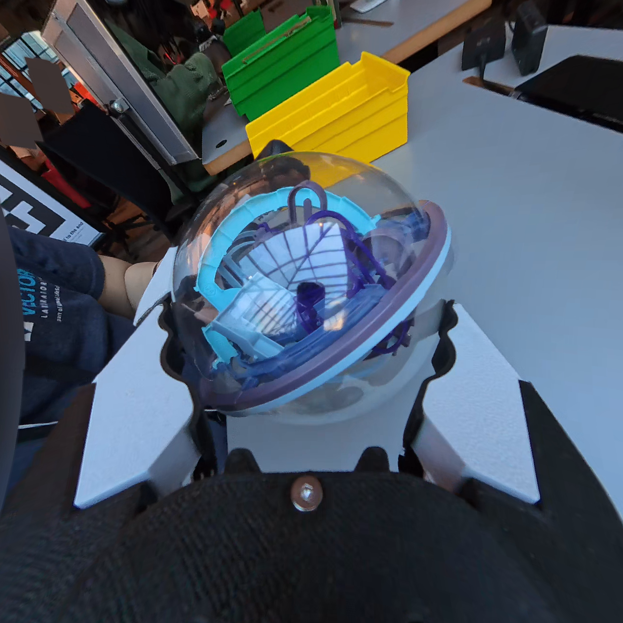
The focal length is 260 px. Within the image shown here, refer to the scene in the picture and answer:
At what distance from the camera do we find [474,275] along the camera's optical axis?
298mm

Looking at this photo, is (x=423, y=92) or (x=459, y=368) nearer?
(x=459, y=368)

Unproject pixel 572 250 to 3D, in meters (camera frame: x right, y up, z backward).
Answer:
(0.269, 0.062, -0.269)

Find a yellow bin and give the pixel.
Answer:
(330, 114)

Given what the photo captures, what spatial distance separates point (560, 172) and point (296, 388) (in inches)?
17.10

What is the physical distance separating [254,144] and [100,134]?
1.003m

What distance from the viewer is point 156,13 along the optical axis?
766 mm

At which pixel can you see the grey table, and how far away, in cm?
(522, 236), 29.9 cm

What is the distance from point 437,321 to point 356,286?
0.051 m

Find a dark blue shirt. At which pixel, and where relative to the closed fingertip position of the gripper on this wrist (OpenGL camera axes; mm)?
(60,303), offset (-320, -3, -182)

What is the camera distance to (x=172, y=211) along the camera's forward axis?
1132 mm

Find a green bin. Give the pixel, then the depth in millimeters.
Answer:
(283, 57), 610 millimeters

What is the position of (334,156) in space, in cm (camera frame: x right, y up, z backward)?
(1.3, 8.4, -14.1)

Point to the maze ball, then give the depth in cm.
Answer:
(303, 286), 10.9 cm

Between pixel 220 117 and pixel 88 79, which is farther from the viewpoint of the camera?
pixel 220 117

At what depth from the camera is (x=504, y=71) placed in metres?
0.474

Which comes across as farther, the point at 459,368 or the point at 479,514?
the point at 459,368

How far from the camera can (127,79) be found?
55.3 cm

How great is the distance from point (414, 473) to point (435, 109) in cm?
60.9

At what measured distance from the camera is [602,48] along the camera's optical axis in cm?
40.4

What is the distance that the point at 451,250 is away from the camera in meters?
0.324

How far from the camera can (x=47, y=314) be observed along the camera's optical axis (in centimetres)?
31.4
